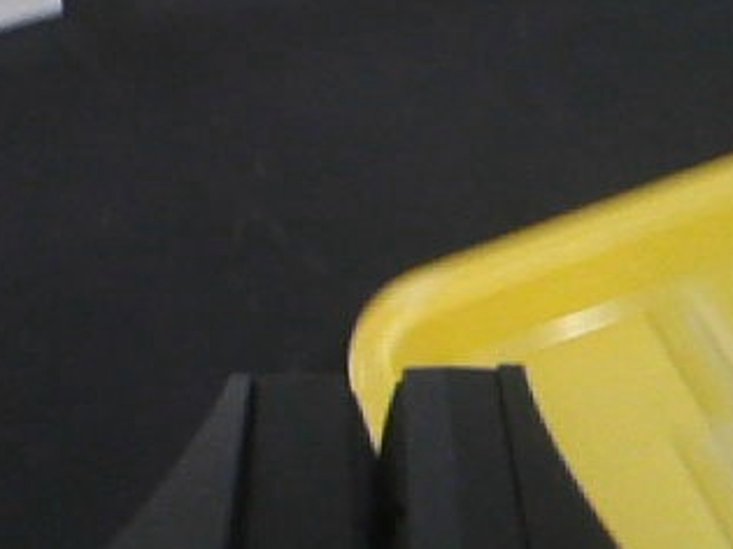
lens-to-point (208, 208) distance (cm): 45.7
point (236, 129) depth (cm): 48.2
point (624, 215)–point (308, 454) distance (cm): 30.7
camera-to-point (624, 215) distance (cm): 39.7
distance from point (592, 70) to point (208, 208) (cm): 17.2
